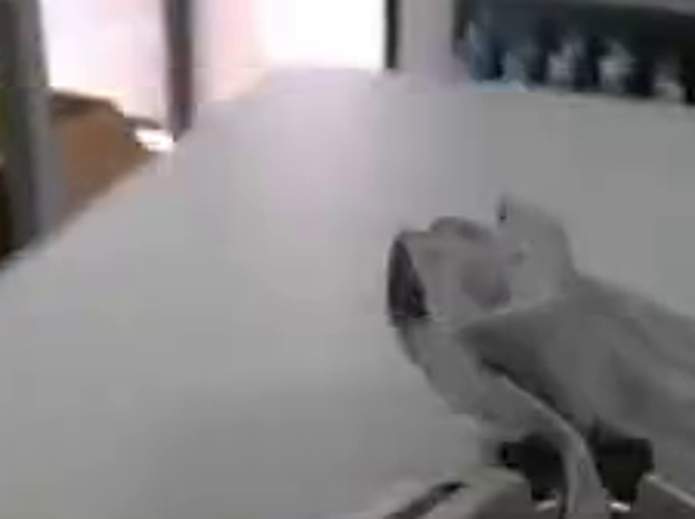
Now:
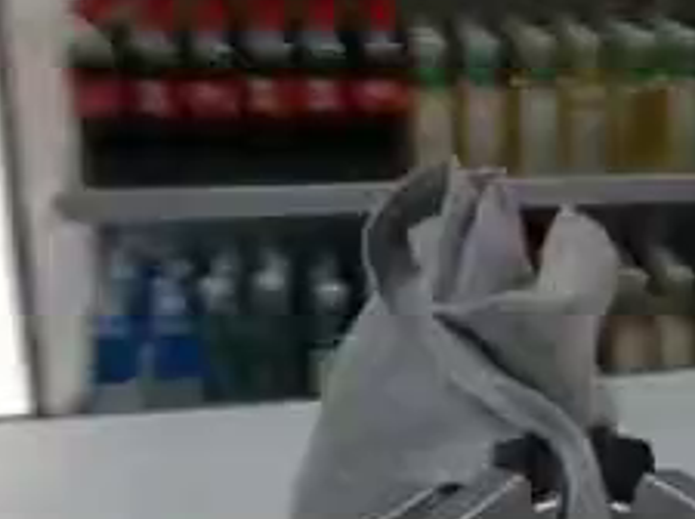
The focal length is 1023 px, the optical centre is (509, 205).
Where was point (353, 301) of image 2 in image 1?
[690, 105]
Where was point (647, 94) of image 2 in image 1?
out of view
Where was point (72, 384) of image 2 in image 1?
hidden
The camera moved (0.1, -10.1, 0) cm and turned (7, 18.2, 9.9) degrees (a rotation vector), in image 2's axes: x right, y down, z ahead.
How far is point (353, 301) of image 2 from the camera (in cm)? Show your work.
In image 1: (690, 105)
Lens distortion: small
Without the rotation = (690, 105) rotated by (-7, -18.2, -9.9) degrees = (354, 230)
Parallax in y = 230 − 301 = -71 px
Pixels from centre = 230 − 205 = 25 px
Depth = (focal length × move down − pixels from centre × move ahead) ÷ parallax = (1023 × (-10.1) − 25 × 0) ÷ (-71) = (-10332.3 − 0) ÷ (-71) = -10332.3 ÷ (-71) = 145.5 cm
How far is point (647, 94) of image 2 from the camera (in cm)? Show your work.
In image 1: out of view, so can't triangulate
Depth by eye ≈ 144.2 cm
